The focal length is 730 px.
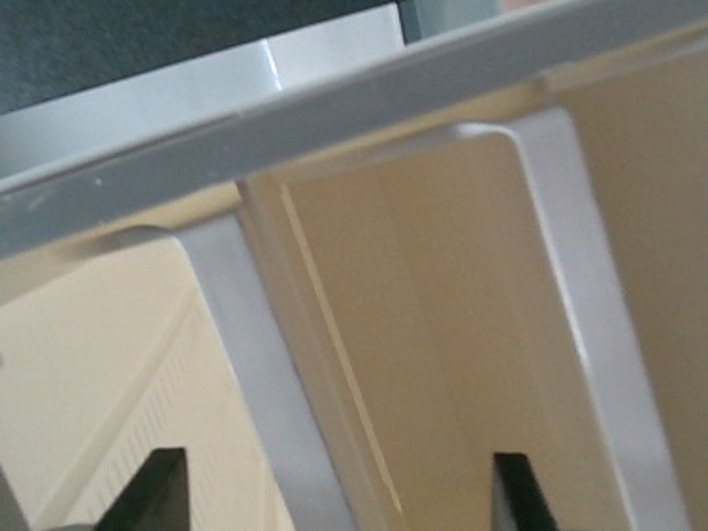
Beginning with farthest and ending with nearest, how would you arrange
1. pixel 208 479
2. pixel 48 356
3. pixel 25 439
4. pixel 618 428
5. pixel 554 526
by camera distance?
pixel 208 479 > pixel 48 356 > pixel 25 439 > pixel 618 428 > pixel 554 526

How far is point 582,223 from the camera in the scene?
142 millimetres

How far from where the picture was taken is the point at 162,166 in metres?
0.128

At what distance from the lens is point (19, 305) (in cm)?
19.0

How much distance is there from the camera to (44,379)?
0.193m

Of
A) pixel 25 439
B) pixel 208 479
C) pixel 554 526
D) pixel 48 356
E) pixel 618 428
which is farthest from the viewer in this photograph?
pixel 208 479

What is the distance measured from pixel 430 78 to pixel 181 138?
4.5cm

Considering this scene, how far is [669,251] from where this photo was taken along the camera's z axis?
0.692 ft

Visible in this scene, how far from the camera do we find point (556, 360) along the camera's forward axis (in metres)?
0.166

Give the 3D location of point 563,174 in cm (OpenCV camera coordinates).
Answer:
(4.1, -1.8, 14.0)

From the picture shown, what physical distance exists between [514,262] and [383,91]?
2.41 inches

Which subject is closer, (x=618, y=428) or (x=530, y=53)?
(x=530, y=53)

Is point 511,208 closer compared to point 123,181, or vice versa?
point 123,181

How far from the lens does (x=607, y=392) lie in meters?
0.150

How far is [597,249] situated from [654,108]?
0.071 metres

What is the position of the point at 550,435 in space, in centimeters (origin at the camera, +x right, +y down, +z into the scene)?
(5.8, 5.0, 21.6)

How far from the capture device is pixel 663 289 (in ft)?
0.708

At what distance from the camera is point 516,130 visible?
139 mm

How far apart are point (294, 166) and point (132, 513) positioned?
0.068 metres

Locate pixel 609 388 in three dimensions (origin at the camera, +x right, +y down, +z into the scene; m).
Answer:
(0.053, 0.025, 0.150)

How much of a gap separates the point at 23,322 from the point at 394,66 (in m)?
0.122

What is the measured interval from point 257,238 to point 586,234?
64 millimetres

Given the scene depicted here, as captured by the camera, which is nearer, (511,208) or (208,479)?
(511,208)
